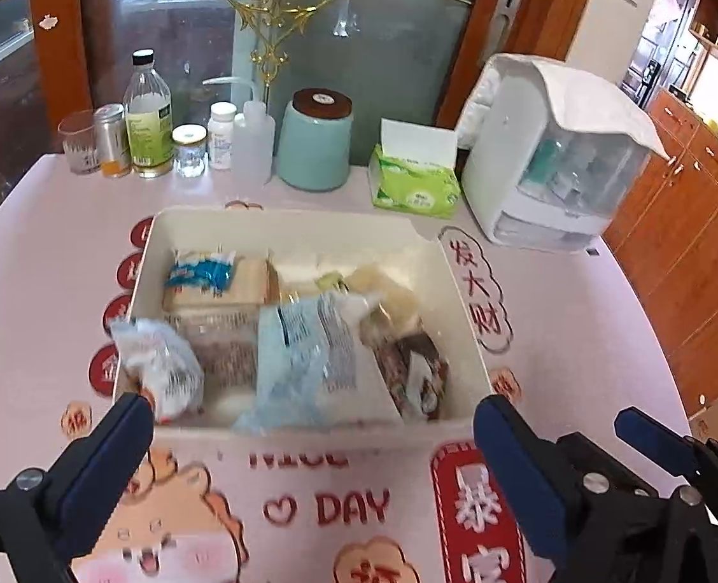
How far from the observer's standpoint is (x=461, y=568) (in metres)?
0.30

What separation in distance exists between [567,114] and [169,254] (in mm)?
509

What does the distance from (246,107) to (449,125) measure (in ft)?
1.15

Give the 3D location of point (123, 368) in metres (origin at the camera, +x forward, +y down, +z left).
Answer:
(0.263, 0.062, 0.183)

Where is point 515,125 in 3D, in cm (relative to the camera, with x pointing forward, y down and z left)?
(48.6, -22.9, -22.6)

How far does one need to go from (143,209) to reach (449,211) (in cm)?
45.9

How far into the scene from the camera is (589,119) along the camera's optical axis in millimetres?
414

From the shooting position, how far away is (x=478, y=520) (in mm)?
334

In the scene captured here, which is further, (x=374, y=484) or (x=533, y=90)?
(x=533, y=90)

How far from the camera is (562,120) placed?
40.2 centimetres

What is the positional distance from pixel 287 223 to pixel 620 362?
0.54 metres

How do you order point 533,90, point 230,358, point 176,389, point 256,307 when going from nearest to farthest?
point 176,389
point 230,358
point 256,307
point 533,90

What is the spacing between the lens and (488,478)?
1.199ft

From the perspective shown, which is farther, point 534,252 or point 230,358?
point 534,252

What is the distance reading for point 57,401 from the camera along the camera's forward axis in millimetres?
297

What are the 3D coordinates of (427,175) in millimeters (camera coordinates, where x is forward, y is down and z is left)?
(570, -173, -106)

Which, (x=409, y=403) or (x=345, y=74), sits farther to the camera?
(x=345, y=74)

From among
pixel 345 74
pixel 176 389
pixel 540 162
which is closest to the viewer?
pixel 176 389

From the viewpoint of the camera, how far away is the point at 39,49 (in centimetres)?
36.8

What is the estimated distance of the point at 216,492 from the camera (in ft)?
0.98

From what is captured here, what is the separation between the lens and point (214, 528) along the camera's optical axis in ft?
0.91

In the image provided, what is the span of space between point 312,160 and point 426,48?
0.27 m

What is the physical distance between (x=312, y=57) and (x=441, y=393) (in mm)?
509
